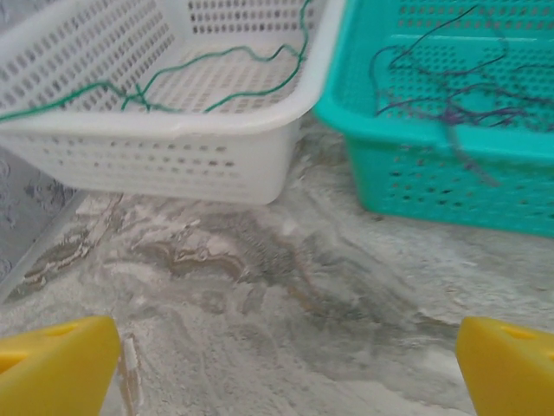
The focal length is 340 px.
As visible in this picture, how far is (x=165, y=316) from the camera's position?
216 millimetres

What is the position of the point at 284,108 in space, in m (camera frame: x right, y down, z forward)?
(0.001, -0.046, 0.158)

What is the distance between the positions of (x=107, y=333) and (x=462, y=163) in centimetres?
16.9

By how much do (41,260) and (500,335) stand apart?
28.9 centimetres

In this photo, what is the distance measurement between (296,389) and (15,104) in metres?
0.29

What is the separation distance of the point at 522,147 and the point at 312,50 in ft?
0.39

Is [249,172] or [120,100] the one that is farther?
[120,100]

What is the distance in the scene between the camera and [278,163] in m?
0.21

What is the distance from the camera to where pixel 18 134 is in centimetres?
20.7

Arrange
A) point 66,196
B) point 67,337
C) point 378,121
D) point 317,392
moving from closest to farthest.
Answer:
point 67,337
point 378,121
point 317,392
point 66,196

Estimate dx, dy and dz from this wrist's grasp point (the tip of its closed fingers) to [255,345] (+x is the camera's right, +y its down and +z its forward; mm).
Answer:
(-16, 46, 107)

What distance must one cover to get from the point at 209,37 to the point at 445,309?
16.80 inches

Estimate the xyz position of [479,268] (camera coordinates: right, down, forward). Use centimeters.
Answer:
(12.9, 3.9, 21.8)

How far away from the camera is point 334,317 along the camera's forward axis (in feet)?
0.68

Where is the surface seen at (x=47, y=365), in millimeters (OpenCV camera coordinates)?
(-48, 32, 68)

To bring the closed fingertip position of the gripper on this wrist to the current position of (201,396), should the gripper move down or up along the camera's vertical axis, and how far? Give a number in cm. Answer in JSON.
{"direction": "down", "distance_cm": 6.8}

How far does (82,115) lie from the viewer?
0.572 ft

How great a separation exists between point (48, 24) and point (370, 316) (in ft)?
1.14

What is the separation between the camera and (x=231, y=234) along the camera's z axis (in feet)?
0.83

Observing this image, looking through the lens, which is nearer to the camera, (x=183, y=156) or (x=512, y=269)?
(x=183, y=156)

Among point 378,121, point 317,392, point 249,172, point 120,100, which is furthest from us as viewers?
point 120,100

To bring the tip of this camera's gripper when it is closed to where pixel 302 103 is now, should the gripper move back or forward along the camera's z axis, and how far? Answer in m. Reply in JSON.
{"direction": "forward", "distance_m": 0.068}

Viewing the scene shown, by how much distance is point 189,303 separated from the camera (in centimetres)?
22.1

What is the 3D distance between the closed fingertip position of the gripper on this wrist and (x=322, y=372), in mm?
112

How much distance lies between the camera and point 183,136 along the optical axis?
163 mm

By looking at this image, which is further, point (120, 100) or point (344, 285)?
point (120, 100)

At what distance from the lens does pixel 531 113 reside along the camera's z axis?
1.002ft
